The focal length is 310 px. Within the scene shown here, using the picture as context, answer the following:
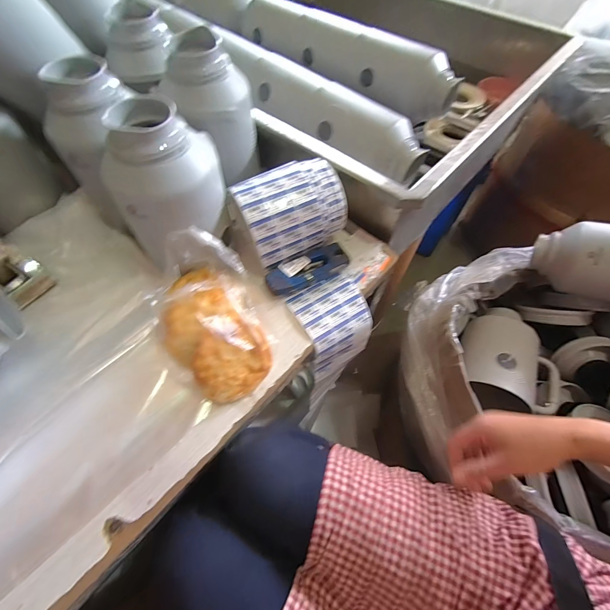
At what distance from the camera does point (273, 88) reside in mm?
602

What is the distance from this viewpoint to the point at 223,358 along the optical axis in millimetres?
371

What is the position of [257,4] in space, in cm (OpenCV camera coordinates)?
(-11.5, -72.4, 74.8)

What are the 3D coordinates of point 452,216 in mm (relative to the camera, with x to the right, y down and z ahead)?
(671, -404, 1414)

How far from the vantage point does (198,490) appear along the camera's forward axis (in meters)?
0.358

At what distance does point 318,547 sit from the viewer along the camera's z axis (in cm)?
32.4

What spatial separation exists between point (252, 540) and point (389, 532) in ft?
0.488

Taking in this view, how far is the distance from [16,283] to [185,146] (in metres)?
0.326

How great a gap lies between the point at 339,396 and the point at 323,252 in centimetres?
62.8

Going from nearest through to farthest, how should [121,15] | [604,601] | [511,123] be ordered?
1. [604,601]
2. [121,15]
3. [511,123]

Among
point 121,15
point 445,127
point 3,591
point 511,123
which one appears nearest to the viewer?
point 3,591

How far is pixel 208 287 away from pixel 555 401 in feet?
1.999

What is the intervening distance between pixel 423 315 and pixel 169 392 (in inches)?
19.73

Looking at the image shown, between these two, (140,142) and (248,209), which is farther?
(248,209)

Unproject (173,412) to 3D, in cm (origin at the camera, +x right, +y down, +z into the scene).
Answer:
(-15.8, 13.0, 37.4)

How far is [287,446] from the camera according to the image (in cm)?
37.5

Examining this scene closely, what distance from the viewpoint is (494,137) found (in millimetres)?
827

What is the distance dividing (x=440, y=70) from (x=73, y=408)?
83.4cm

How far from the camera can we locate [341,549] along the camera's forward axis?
32.3cm

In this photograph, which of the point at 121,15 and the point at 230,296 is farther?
the point at 121,15

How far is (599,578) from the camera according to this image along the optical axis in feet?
1.108

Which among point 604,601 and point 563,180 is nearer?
point 604,601

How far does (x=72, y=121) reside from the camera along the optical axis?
1.241 ft
